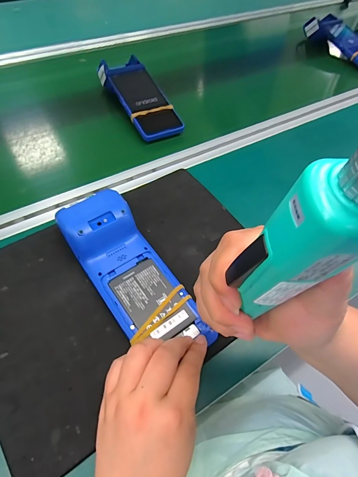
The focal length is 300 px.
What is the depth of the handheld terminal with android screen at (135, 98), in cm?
56.1
